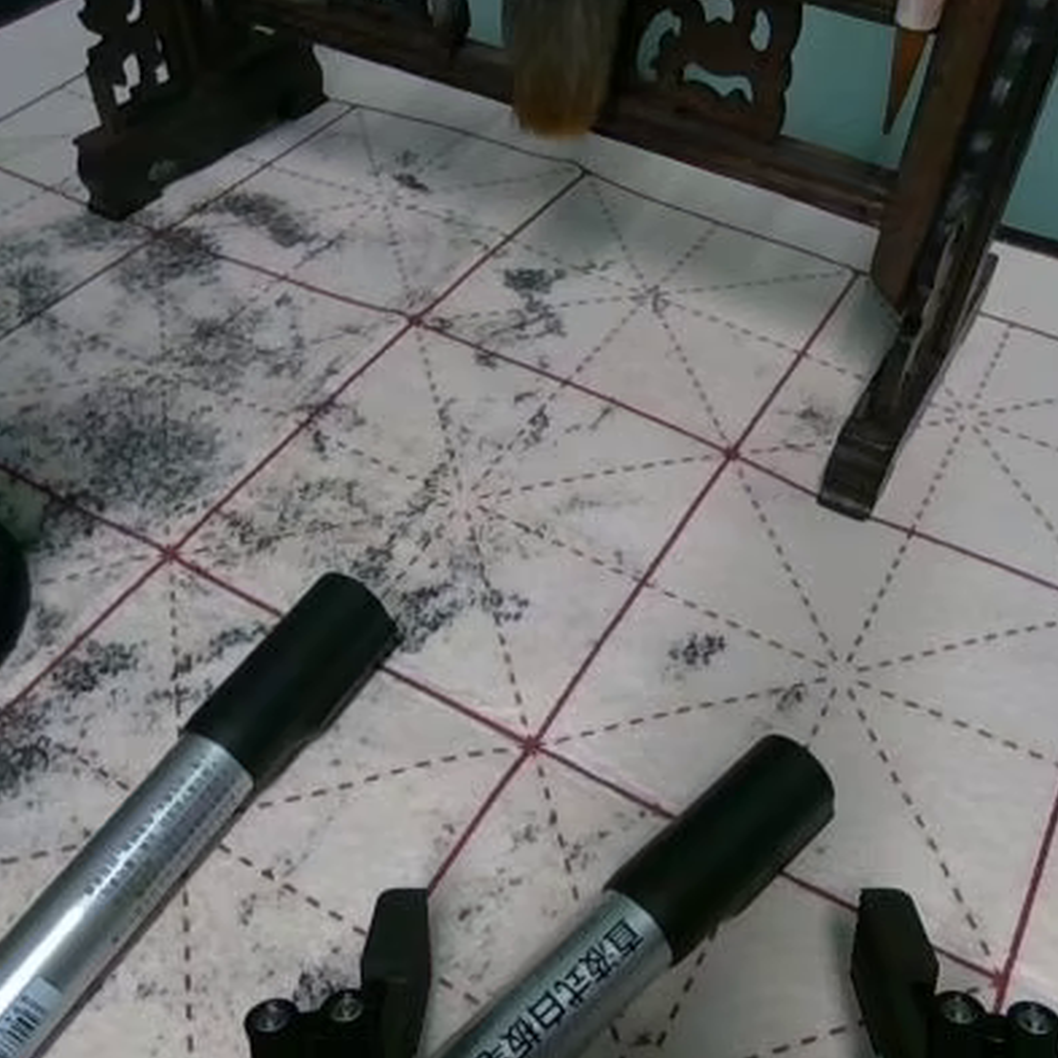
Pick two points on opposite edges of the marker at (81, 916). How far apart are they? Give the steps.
Real size ≈ 1.6 cm
Opposite edges: (49, 888), (120, 950)
Size in pixels = sqrt((120 - 49)^2 + (950 - 888)^2) = 94 px
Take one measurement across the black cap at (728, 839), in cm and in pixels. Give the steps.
Real size ≈ 1.9 cm
Opposite edges: (695, 803), (766, 881)
Size in pixels = sqrt((766 - 695)^2 + (881 - 803)^2) = 105 px
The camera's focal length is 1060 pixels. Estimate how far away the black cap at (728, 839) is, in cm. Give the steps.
Depth = focal length * real size / size in pixels = 1060 * 1.9 / 105 = 19.2 cm
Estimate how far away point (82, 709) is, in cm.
22.2
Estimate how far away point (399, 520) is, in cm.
25.8
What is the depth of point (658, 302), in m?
0.318
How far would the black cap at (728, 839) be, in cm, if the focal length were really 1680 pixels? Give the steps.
Depth = focal length * real size / size in pixels = 1680 * 1.9 / 105 = 30.4 cm
